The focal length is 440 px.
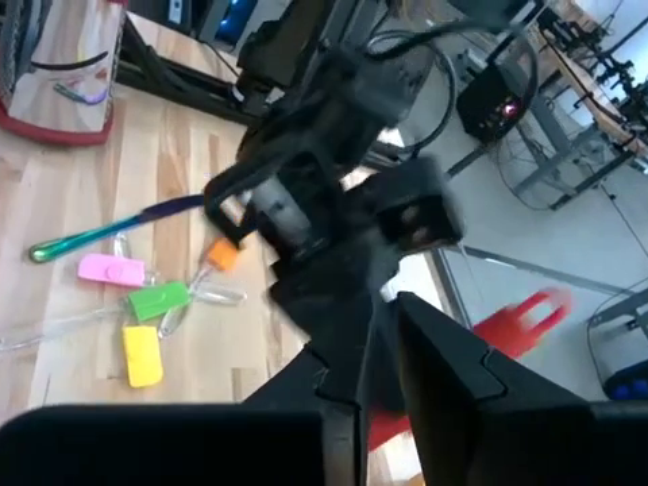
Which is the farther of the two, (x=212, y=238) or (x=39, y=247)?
(x=212, y=238)

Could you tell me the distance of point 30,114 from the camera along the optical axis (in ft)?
1.608

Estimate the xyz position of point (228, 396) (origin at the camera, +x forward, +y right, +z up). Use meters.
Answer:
(0.469, -0.099, -0.161)

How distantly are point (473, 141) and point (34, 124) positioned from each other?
3605 mm

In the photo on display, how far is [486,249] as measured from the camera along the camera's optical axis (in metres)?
2.774

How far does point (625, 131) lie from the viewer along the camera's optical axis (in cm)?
298.2

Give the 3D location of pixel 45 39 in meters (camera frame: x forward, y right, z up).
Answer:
(0.441, -0.269, 0.197)

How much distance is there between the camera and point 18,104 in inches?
19.00

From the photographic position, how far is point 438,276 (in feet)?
2.603

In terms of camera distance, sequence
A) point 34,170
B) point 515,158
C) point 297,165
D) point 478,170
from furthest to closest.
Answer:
point 515,158, point 478,170, point 34,170, point 297,165

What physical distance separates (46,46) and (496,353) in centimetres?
52.2

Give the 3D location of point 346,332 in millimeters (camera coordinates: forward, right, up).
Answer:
(81, 4, -17)

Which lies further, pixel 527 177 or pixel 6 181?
pixel 527 177

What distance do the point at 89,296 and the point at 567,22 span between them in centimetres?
453.3

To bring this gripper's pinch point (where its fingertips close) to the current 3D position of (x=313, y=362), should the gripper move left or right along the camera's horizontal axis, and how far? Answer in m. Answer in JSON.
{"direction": "left", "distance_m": 0.019}

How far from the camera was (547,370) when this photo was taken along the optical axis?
2378 mm

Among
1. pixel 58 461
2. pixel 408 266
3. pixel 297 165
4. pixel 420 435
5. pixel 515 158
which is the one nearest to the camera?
pixel 58 461

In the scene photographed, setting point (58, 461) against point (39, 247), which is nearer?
point (58, 461)

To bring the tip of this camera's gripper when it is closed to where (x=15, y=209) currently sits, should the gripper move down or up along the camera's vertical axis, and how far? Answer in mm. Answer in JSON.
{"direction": "up", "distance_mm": 52}

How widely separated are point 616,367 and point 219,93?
3152 mm

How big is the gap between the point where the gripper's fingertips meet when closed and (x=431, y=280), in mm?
690

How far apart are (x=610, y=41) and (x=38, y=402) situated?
4.731 meters

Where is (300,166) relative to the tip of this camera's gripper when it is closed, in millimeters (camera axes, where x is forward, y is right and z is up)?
(95, -28, 53)

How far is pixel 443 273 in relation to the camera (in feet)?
2.611

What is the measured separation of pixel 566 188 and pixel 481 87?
3.715 ft

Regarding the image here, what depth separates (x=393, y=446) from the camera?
0.541m

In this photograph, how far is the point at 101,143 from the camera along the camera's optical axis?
56.2 cm
